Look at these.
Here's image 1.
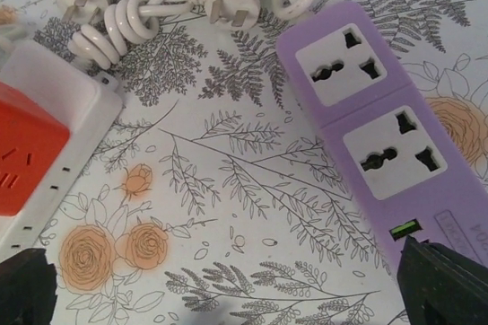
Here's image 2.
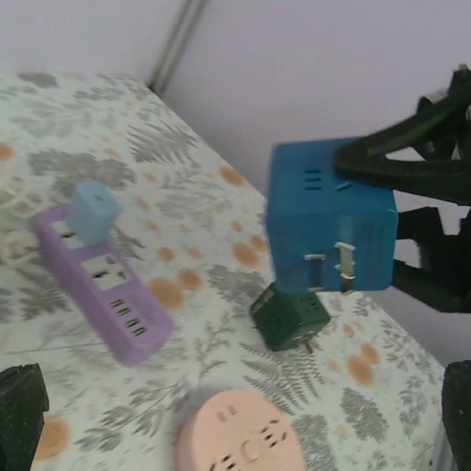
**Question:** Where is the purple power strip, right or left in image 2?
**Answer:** Left.

